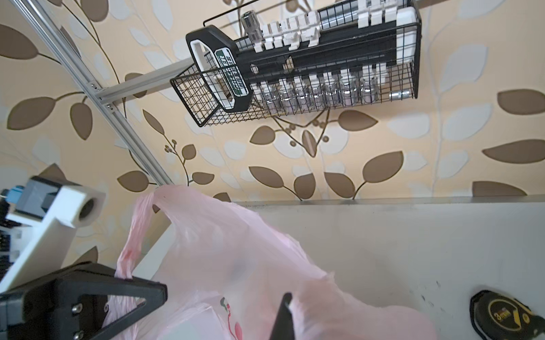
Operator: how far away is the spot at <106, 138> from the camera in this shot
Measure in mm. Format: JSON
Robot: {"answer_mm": 772}
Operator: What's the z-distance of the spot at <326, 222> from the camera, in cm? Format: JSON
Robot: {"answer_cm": 58.2}
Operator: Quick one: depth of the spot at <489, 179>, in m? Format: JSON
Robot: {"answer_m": 0.452}
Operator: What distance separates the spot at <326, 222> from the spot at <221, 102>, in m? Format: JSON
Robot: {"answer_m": 0.370}
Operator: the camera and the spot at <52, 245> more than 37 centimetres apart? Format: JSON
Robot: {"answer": false}
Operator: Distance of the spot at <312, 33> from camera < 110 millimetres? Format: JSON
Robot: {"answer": false}
